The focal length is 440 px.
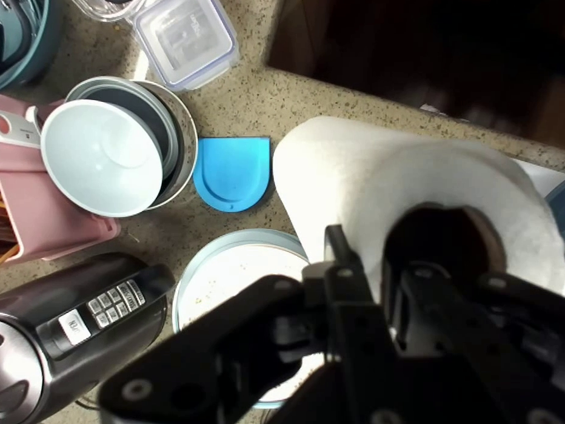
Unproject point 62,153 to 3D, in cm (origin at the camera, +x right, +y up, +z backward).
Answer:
(-26.8, 7.2, -54.1)

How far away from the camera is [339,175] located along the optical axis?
0.190 meters

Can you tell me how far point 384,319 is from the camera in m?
0.099

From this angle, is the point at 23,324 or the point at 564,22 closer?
the point at 23,324

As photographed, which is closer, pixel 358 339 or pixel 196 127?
pixel 358 339

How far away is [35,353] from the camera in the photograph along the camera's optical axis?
0.411 meters

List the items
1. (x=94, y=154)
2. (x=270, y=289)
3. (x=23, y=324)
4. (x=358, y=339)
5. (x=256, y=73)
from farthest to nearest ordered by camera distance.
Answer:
(x=256, y=73) > (x=94, y=154) > (x=23, y=324) > (x=270, y=289) > (x=358, y=339)

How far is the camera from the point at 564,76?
133.7cm

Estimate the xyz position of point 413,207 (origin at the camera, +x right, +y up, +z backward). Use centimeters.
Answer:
(4.9, 0.2, -16.5)

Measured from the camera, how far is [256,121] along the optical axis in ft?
2.005

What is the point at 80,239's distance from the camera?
596 millimetres

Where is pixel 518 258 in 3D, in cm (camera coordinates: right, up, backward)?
(8.7, -1.7, -16.5)

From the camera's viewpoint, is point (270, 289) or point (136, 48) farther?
point (136, 48)

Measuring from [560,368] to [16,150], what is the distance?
56.3 centimetres

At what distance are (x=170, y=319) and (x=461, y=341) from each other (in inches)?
23.77

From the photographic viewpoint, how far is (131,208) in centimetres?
55.9

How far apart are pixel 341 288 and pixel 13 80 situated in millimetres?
575

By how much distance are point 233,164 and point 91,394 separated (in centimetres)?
41.0

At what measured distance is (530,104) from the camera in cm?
135.7

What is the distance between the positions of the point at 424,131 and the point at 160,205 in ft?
1.195

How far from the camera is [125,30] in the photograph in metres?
0.624

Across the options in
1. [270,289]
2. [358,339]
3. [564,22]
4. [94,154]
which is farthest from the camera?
[564,22]

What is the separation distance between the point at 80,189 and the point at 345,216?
0.483 metres
